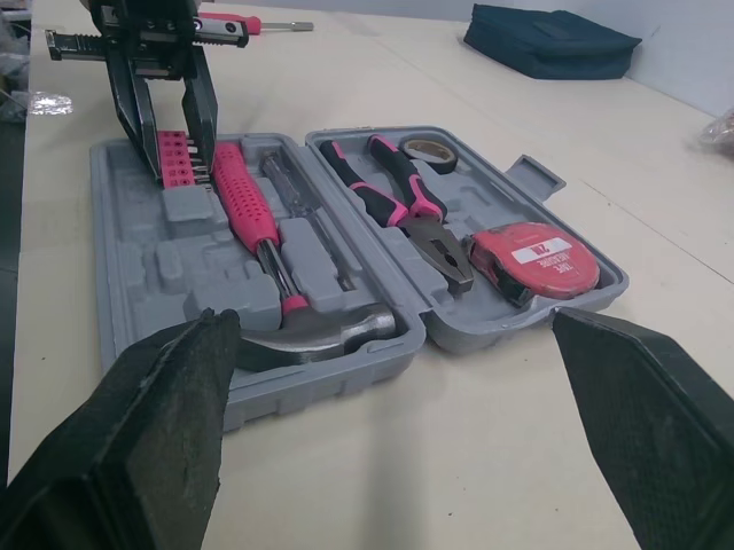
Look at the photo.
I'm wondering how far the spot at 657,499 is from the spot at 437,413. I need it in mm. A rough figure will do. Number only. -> 118
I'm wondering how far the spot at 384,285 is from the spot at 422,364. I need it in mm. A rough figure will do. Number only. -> 39
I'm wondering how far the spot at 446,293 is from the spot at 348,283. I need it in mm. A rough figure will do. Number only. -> 48
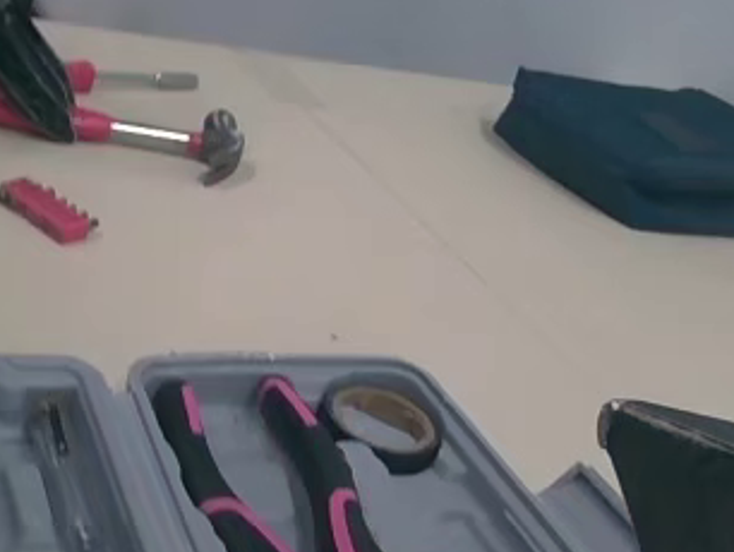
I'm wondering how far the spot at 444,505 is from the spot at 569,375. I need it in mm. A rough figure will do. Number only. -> 153
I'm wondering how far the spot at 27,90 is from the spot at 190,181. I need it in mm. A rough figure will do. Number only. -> 98
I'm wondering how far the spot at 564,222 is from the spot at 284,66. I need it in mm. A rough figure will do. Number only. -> 270
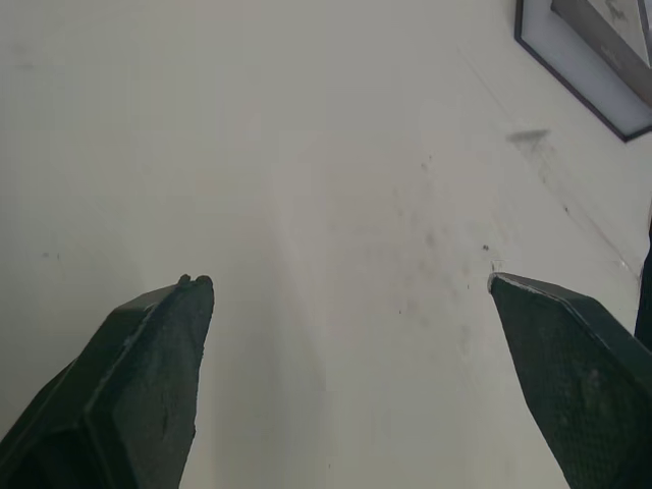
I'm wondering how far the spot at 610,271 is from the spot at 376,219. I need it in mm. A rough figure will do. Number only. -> 217
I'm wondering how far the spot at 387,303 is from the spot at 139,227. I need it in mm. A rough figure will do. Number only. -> 102
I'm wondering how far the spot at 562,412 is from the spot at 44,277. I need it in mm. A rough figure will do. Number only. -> 126
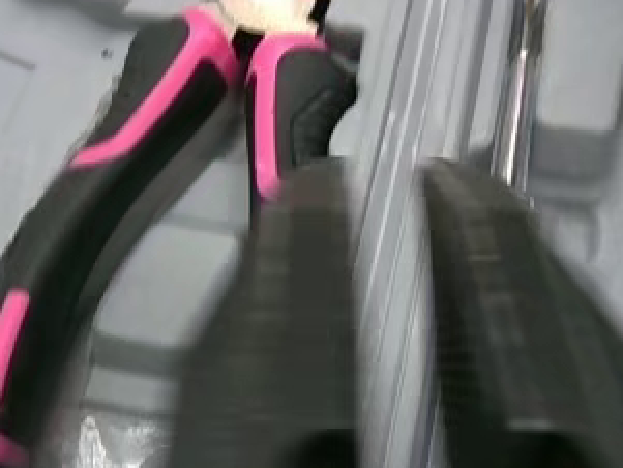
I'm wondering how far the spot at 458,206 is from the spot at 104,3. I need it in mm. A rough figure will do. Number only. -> 130
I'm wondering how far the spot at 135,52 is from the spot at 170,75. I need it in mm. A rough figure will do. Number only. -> 13
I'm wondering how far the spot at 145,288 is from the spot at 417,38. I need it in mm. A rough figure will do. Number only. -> 75
